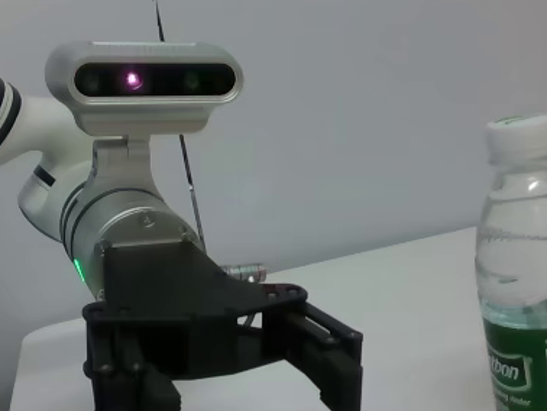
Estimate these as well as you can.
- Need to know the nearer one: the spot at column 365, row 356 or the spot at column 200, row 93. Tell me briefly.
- The spot at column 200, row 93, it seems.
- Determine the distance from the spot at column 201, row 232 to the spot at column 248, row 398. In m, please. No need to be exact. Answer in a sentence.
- It's about 0.31 m.
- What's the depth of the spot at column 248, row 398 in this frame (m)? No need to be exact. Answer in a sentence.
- The depth is 0.60 m.
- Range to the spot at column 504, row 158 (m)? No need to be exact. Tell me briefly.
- 0.42 m.
